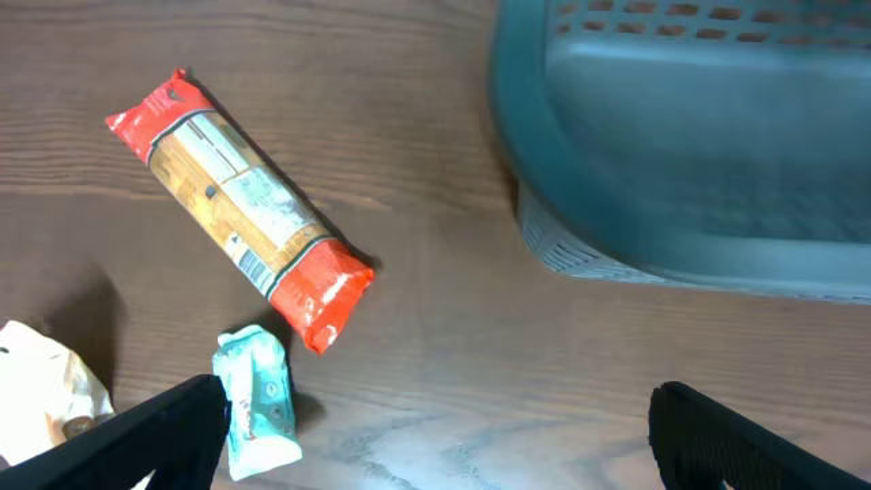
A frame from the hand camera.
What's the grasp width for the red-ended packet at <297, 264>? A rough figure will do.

8 centimeters.

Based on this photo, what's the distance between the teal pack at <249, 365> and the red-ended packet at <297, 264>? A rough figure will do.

9 centimeters.

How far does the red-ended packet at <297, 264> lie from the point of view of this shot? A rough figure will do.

37 centimeters.

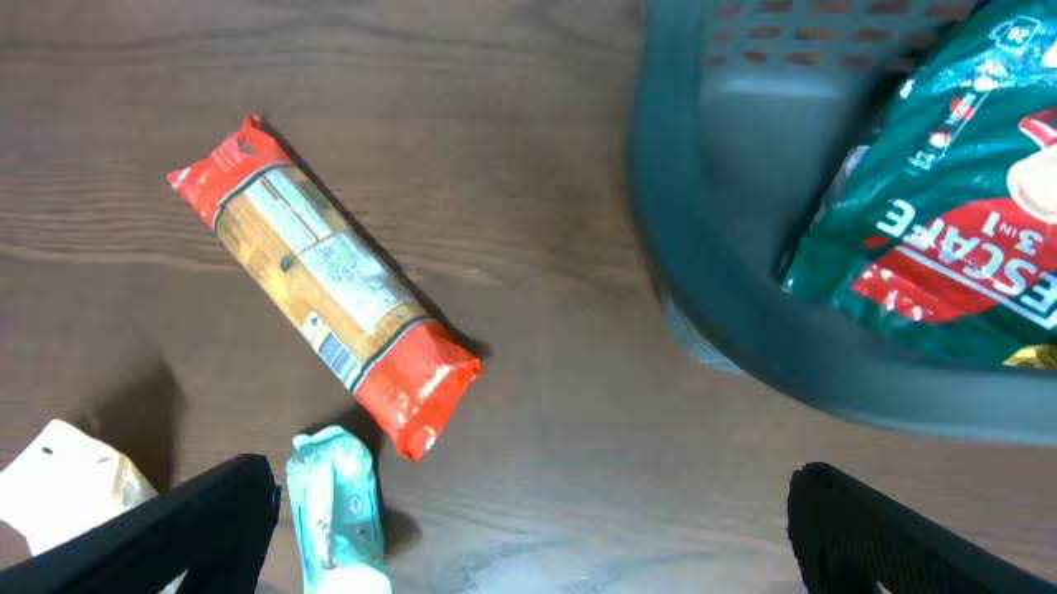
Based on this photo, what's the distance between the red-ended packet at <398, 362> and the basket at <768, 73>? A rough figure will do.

35 centimeters.

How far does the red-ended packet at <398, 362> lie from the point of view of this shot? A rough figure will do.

37 centimeters.

